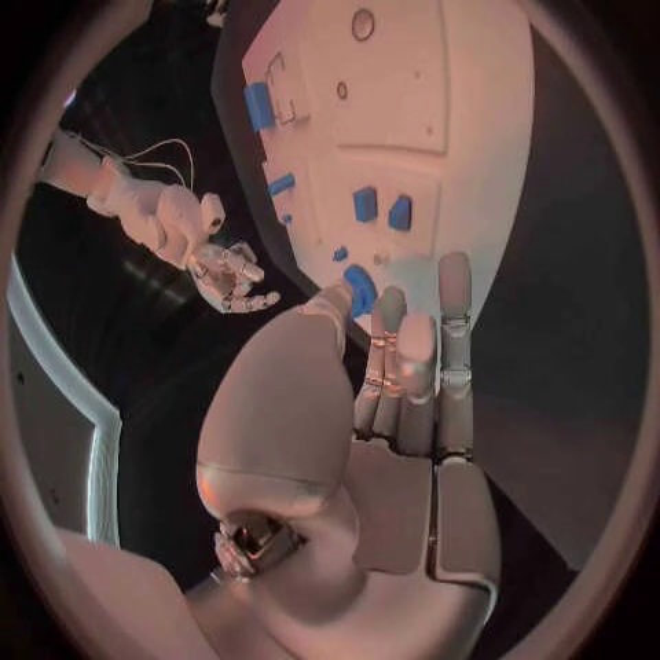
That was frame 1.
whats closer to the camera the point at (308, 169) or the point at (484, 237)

The point at (484, 237).

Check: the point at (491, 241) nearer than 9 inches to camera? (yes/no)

Yes.

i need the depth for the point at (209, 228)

10.4 inches.

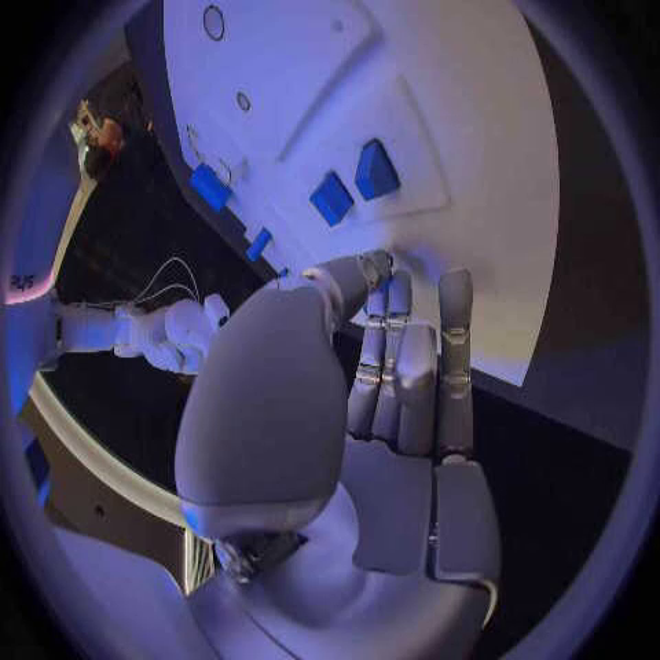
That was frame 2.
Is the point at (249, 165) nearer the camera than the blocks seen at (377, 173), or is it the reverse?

The blocks seen at (377, 173).

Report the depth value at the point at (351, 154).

3.4 inches.

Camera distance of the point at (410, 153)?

2.6 inches.

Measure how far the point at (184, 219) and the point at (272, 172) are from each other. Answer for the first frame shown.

6.7 inches.

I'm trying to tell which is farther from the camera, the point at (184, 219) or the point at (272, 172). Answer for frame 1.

The point at (272, 172).

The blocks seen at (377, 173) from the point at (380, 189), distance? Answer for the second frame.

0.2 inches.

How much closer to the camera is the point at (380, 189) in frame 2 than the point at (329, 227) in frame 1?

6.8 inches.

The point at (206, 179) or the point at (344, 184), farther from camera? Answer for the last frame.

The point at (206, 179).

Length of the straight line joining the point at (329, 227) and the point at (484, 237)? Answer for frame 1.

7.8 inches.

